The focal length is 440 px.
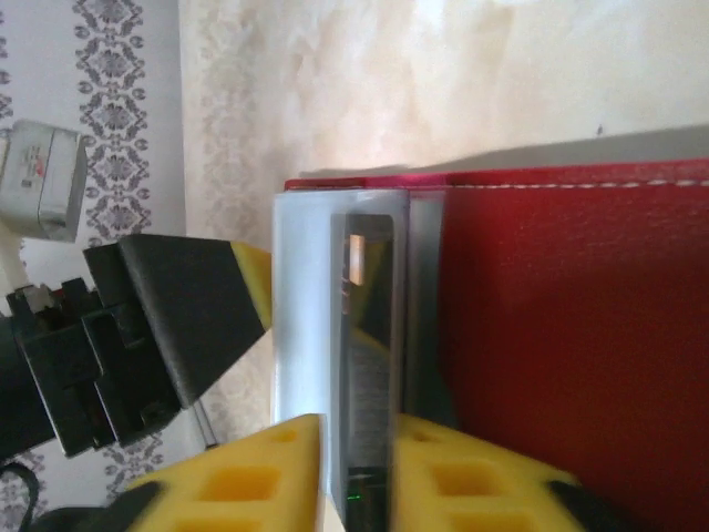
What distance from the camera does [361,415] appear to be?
86 millimetres

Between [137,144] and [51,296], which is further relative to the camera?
[137,144]

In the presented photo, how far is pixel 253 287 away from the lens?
162 millimetres

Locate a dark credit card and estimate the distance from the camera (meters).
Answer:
[371, 355], 0.086 meters

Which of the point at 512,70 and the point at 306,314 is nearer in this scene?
the point at 512,70

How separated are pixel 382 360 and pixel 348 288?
1.6 centimetres

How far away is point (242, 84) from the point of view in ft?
0.82

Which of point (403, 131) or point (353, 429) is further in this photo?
point (403, 131)

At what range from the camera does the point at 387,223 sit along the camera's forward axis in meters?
0.09

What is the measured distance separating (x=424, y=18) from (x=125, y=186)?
1.716ft

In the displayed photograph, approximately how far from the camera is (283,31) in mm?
186

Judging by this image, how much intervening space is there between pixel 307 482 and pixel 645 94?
73mm

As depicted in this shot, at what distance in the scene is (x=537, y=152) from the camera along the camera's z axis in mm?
76

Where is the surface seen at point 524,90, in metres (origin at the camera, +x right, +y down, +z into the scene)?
(0.030, -0.032, 0.077)

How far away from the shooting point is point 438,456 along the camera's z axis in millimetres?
71

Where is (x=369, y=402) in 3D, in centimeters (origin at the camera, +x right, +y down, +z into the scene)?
(0.3, 2.6, 8.6)

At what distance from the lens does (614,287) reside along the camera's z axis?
0.200ft

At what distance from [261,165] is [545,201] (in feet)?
0.58
